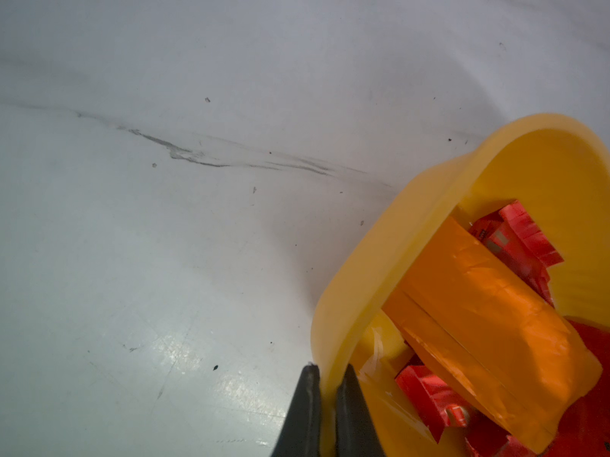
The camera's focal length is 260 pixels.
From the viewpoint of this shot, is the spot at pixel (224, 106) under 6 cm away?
no

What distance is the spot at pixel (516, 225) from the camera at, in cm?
Looks like 14.1 cm.

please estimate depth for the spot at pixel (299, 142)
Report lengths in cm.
Roughly 15.4 cm from the viewpoint.

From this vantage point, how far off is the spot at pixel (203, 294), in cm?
Around 14.9 cm.

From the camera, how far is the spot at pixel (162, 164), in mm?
Roughly 142 mm from the viewpoint.

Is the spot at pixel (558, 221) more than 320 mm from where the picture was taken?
no

